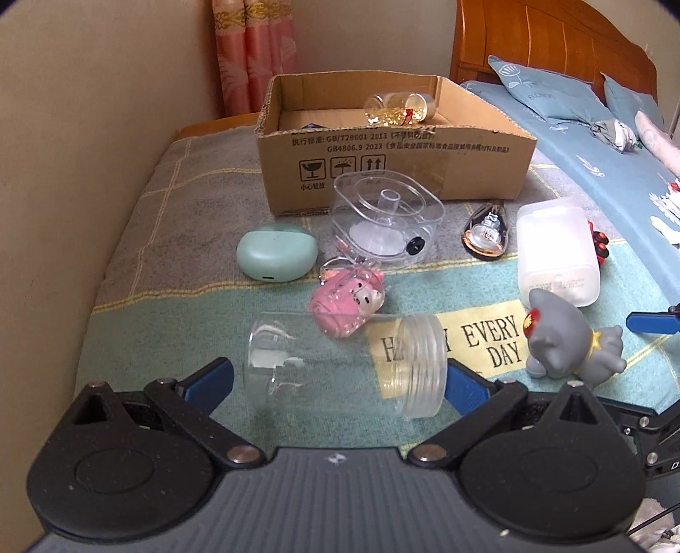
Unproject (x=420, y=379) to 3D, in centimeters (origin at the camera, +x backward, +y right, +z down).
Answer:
(-12.0, 3.4, 3.7)

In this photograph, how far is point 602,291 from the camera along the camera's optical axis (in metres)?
0.216

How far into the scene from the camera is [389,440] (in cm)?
15.5

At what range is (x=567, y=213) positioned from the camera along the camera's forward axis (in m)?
0.194

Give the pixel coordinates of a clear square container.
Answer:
(387, 221)

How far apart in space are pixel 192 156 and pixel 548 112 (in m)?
1.197

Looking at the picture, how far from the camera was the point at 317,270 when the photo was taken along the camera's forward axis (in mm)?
232

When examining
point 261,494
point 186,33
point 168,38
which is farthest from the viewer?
point 186,33

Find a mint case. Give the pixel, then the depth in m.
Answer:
(276, 255), 0.215 m

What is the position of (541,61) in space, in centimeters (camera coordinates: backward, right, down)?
(-98.4, 98.3, -107.9)

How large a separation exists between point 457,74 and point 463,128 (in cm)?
125.3

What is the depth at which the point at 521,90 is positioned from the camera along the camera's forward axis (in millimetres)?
921

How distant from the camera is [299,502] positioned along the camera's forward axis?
44 mm

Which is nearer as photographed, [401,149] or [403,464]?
[403,464]

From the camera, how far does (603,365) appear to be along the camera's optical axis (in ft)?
0.450

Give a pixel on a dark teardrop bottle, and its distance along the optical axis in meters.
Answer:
[487, 234], 0.241 meters

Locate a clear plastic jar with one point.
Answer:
[344, 362]

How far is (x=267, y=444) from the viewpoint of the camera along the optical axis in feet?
0.500

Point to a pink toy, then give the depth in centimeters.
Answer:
(344, 302), 18.5 centimeters

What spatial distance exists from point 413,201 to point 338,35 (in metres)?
1.326

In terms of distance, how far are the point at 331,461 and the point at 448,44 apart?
166.2 cm

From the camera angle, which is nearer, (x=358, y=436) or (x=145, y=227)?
(x=358, y=436)

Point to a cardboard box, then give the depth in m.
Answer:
[383,170], 0.245 m
